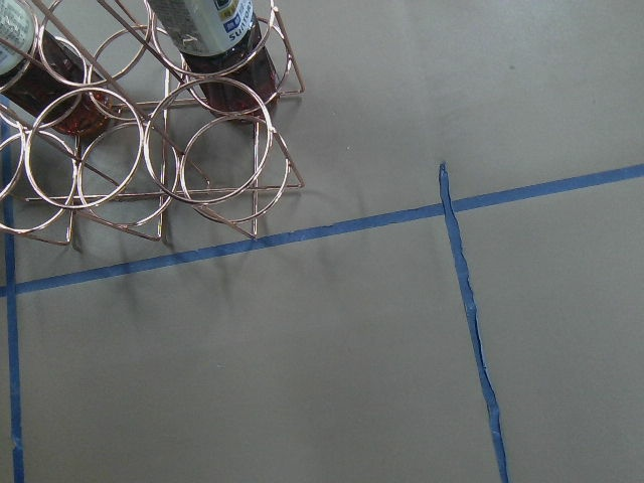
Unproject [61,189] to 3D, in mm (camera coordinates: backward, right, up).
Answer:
(-441, -246, 51)

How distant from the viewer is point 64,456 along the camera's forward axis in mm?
398

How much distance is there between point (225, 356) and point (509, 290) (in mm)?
238

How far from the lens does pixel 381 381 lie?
37.4 centimetres

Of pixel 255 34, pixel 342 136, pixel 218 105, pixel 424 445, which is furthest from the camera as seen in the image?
pixel 342 136

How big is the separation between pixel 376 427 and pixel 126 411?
0.212m

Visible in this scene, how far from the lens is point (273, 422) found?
380 millimetres

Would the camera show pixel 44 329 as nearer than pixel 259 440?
No

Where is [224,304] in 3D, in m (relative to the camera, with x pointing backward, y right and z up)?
(-0.402, -0.084, -0.052)

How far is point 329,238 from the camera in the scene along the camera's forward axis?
1.310 feet

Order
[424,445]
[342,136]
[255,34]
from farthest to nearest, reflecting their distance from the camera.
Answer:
[342,136] > [424,445] > [255,34]

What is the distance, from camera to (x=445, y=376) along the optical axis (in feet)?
1.209

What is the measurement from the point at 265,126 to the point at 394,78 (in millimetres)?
123

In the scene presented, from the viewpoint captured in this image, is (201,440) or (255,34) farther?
(201,440)

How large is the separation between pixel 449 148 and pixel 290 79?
0.515ft

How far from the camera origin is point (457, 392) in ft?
1.199

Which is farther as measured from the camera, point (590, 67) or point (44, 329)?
point (44, 329)

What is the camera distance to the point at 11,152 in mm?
455

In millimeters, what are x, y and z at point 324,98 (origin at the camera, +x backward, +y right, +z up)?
(-422, 2, 132)

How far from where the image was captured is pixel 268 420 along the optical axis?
0.381 m

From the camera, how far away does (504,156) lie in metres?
0.391

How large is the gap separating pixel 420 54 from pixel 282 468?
0.370 metres

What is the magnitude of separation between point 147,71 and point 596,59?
404 mm
